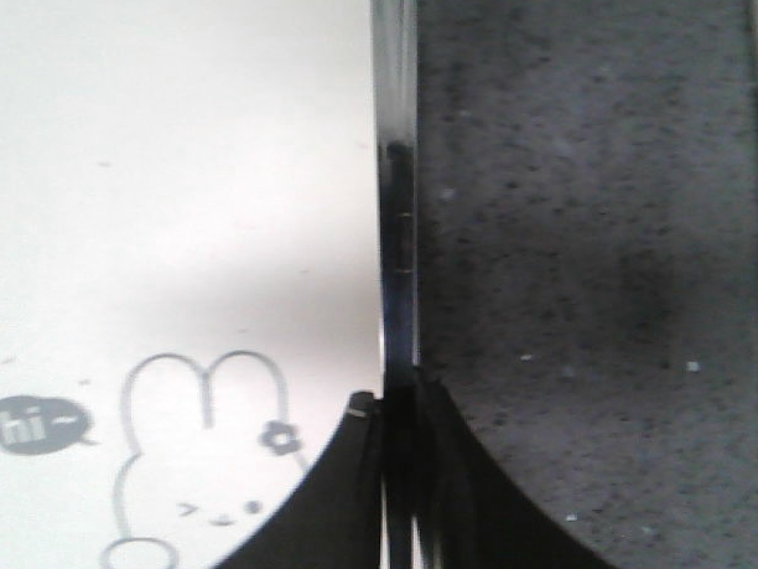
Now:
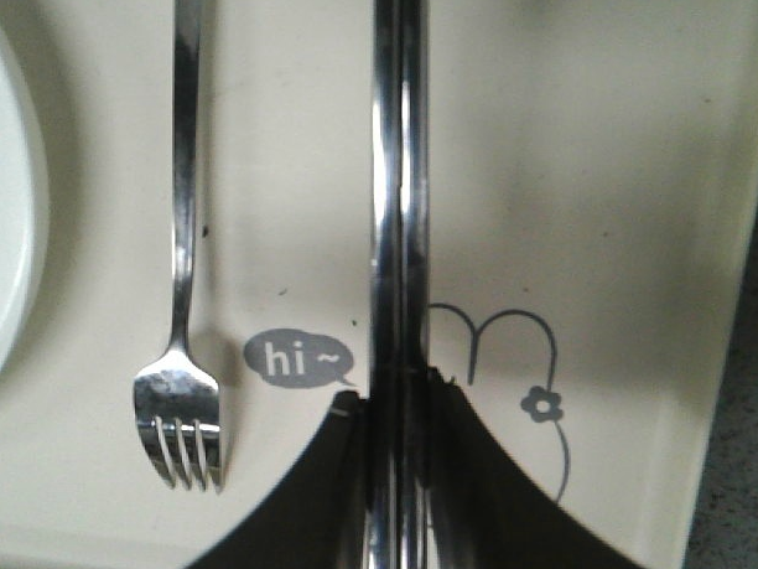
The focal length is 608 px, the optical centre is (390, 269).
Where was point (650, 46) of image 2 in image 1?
[314, 104]
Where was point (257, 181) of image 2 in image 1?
out of view
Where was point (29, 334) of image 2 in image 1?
out of view
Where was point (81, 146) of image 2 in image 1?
out of view
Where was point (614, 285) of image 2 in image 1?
[324, 316]
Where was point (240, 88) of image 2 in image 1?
out of view
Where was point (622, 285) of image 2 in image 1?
[330, 316]
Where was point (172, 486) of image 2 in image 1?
out of view
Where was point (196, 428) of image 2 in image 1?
out of view
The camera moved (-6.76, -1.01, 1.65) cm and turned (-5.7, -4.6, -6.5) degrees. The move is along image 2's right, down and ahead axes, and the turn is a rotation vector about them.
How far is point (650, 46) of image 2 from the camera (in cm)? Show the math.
Match in image 1: (314, 104)
Lens distortion: small
With the camera's turn undone = (314, 104) rotated by (5.7, 4.6, 6.5) degrees = (385, 33)
Disparity in x = 385 − 650 = -265 px
Pixels from centre = 385 − 390 = -5 px
Depth = (focal length × move right − pixels from centre × move ahead) ÷ disparity = (608 × (-6.76) − (-5) × 1.65) ÷ (-265) = (-4110.08 − (-8.25)) ÷ (-265) = -4101.83 ÷ (-265) = 15.5 cm
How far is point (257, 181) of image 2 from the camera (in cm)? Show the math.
Match in image 1: out of view, so can't triangulate
Depth ≈ 16.9 cm
